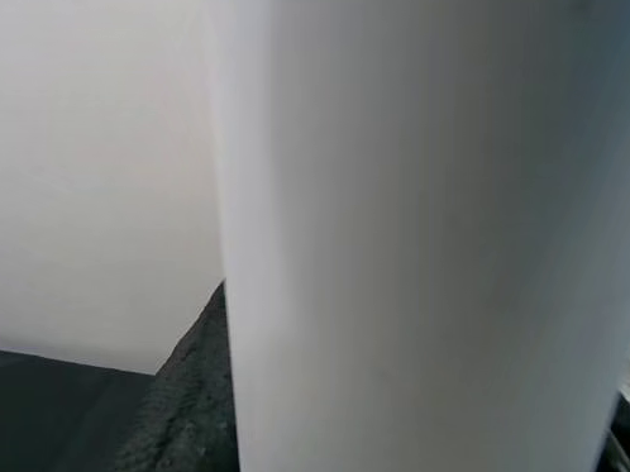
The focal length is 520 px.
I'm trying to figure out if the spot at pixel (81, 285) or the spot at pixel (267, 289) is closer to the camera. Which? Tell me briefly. It's the spot at pixel (267, 289).
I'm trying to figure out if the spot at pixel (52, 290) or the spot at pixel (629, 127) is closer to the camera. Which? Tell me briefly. It's the spot at pixel (629, 127).
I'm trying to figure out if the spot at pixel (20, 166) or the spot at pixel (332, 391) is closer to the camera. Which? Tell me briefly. It's the spot at pixel (332, 391).
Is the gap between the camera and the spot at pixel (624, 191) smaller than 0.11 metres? yes
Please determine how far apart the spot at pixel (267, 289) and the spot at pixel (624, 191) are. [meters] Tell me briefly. I get 0.041 metres.
